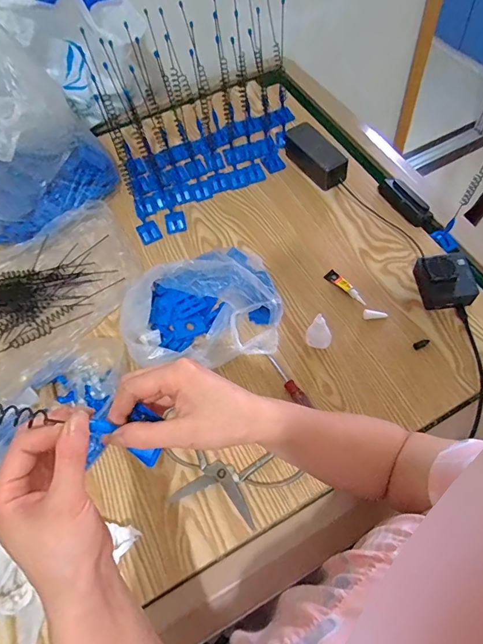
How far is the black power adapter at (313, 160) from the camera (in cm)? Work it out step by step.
Endpoints: (287, 129), (342, 182)
Real span ≈ 13.7 cm
Span in pixels = sqrt((342 - 287)^2 + (182 - 129)^2) = 76 px
Focal length ≈ 400 px
Depth = focal length * real span / span in pixels = 400 * 13.7 / 76 = 72.1 cm
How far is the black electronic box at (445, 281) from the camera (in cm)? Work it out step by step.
Endpoints: (414, 280), (476, 280)
Real span ≈ 9.1 cm
Span in pixels = 476 - 414 = 62 px
Depth = focal length * real span / span in pixels = 400 * 9.1 / 62 = 58.7 cm
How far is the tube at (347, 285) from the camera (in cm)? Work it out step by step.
Endpoints: (325, 274), (366, 303)
Real span ≈ 7.7 cm
Span in pixels = sqrt((366 - 325)^2 + (303 - 274)^2) = 50 px
Depth = focal length * real span / span in pixels = 400 * 7.7 / 50 = 61.6 cm
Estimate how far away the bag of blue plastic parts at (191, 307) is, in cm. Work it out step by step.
Endpoints: (121, 307), (283, 307)
Real span ≈ 23.1 cm
Span in pixels = 283 - 121 = 162 px
Depth = focal length * real span / span in pixels = 400 * 23.1 / 162 = 57.0 cm
